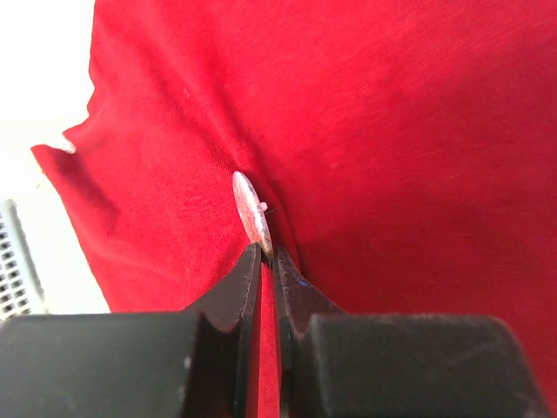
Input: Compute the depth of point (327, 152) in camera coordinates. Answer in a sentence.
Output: The estimated depth of point (327, 152) from the camera is 13.1 cm.
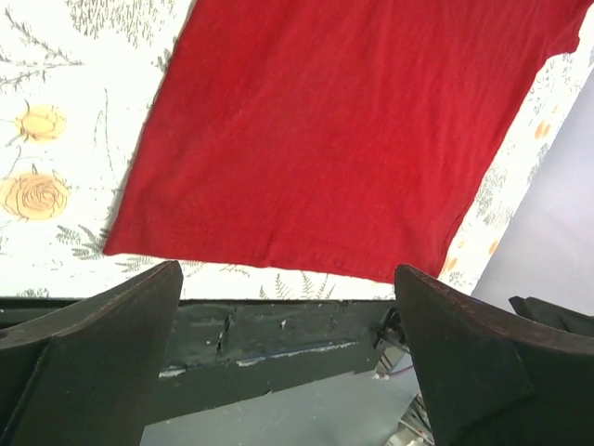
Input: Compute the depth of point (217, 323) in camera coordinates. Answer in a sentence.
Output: The estimated depth of point (217, 323) from the camera is 32.2 cm.
